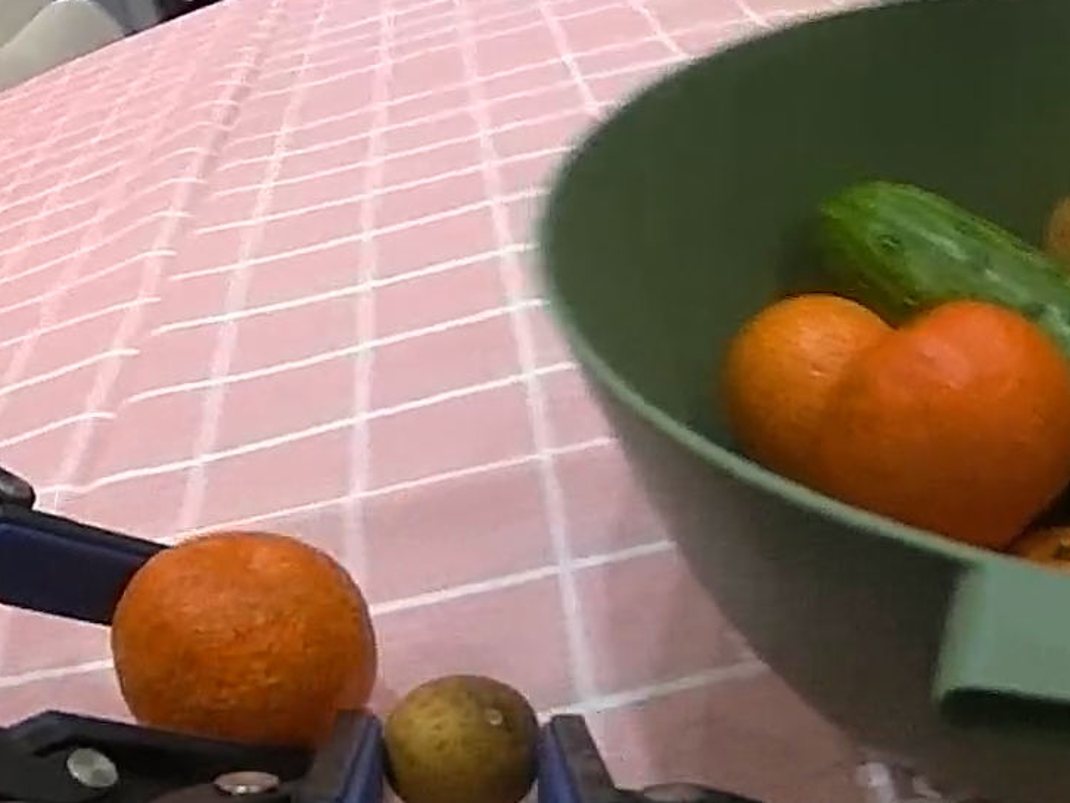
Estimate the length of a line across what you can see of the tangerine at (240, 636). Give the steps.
Real size ≈ 4.5 cm
Opposite edges: (110, 630), (375, 644)
Size in pixels = √((375 − 110)² + (644 − 630)²) = 265 px
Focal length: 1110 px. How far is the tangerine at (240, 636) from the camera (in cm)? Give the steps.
Distance = focal length × real size / size in pixels = 1110 × 4.5 / 265 = 18.8 cm
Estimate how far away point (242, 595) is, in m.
0.176
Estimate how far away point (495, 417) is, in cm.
28.2
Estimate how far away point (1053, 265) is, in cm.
18.5
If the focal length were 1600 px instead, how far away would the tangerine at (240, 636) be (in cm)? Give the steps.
Distance = focal length × real size / size in pixels = 1600 × 4.5 / 265 = 27.2 cm
